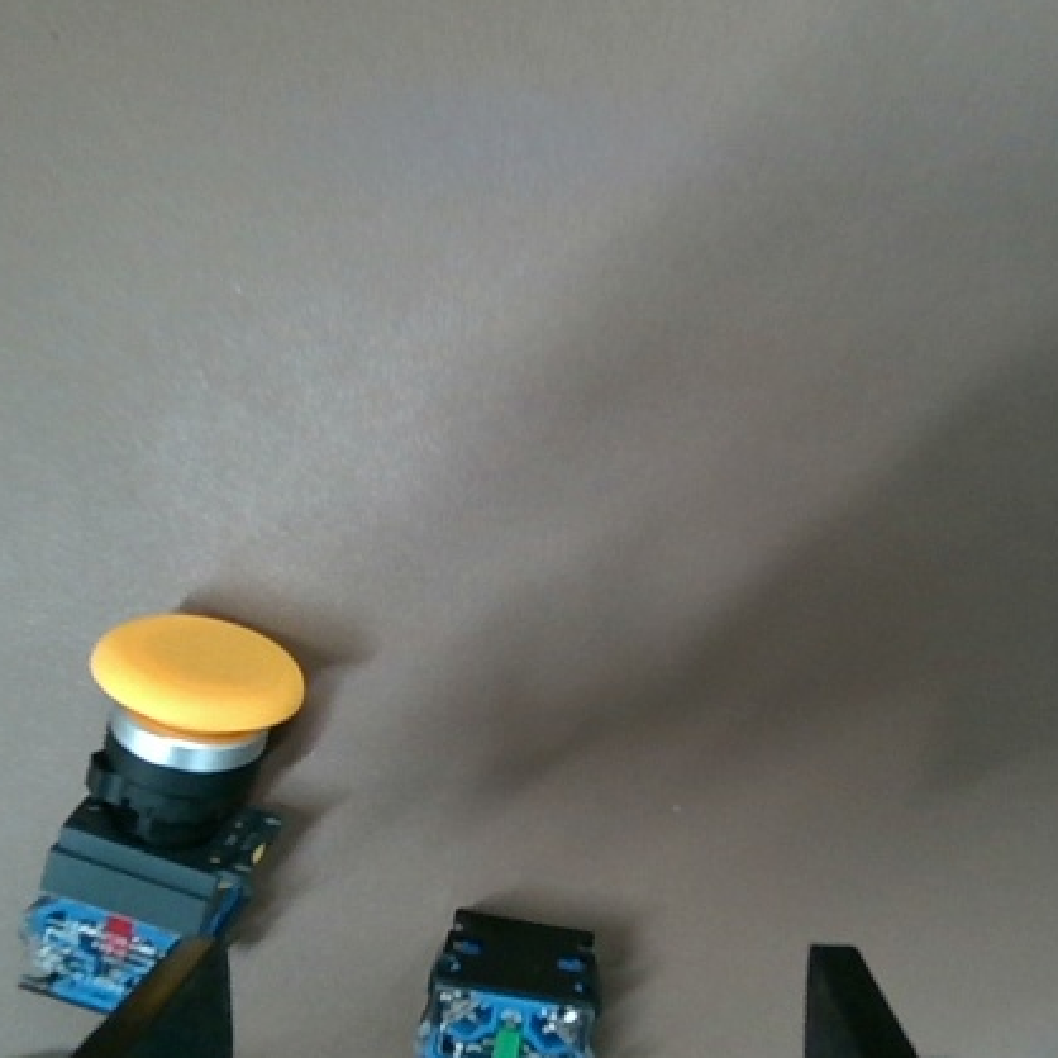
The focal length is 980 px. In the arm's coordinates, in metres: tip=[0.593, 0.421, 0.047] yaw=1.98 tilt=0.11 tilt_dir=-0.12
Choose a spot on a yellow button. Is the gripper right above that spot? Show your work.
Yellow button: pixel (198, 677)
Going straight down, the gripper lands at: (552, 830)
Gap right in the image ≈ -0.062 m
Gap up in the image ≈ 0.043 m
Image right, in the arm's axes = (cos(yaw), sin(yaw)) = (cos(1.98), sin(1.98)) = (-0.398, 0.917)
Image up, in the arm's axes = (-sin(yaw), cos(yaw)) = (-0.917, -0.398)
Move = gap right × image right + gap up × image up = -0.062 × (-0.398, 0.917) + 0.043 × (-0.917, -0.398) = (-0.015, -0.074) m
Goal = tip + move = (0.593, 0.421) + (-0.015, -0.074) = (0.578, 0.347) m
Distance to move = √((-0.015)² + (-0.074)²) = 0.076 m
Lined up (within 0.02 m)? 0.076 ≥ 0.02, so no
